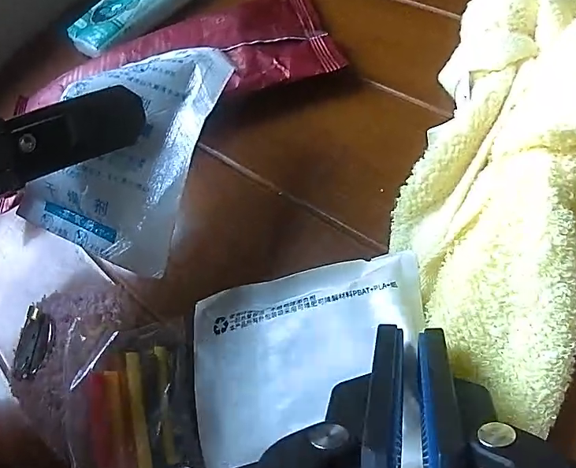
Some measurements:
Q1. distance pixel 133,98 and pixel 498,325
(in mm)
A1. About 122 millimeters, straight-line.

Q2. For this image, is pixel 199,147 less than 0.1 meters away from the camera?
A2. Nope

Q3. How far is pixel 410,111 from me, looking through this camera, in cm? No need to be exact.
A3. It's 18 centimeters away.

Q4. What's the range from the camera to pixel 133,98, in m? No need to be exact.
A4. Roughly 0.14 meters.

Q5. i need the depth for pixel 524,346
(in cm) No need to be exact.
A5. Maybe 11 centimeters.

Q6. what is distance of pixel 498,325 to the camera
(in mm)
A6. Approximately 111 millimeters.

